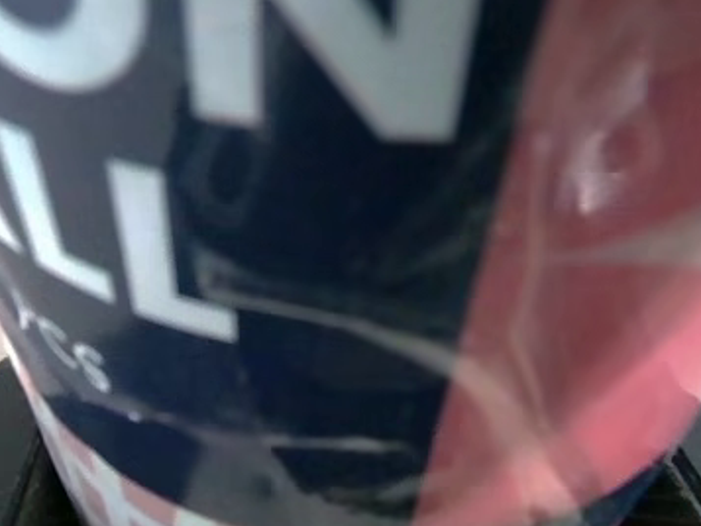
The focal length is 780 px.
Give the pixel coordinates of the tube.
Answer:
(291, 189)

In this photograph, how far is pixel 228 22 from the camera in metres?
0.036

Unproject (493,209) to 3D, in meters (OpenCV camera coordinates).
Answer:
(0.008, -0.003, 0.042)

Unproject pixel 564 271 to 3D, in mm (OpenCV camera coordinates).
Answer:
(13, 1, 47)

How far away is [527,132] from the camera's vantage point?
0.040 m

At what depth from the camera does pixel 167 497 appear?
0.055m

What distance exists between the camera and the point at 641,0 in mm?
38

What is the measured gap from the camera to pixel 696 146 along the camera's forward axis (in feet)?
0.144

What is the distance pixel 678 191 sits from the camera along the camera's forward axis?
4.6cm

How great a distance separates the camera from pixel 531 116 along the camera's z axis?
1.55 inches

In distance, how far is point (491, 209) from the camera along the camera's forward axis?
4.2cm
